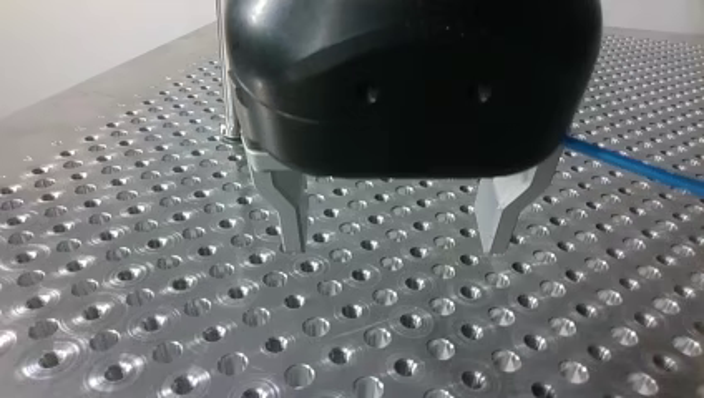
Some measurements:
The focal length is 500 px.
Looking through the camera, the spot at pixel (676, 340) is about 0.17 m away.
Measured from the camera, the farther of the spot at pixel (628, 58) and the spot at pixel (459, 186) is the spot at pixel (628, 58).
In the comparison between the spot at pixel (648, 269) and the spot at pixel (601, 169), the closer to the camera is the spot at pixel (648, 269).
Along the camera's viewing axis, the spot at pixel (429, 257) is 0.20 m out.
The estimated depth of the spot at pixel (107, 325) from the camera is 0.16 m.
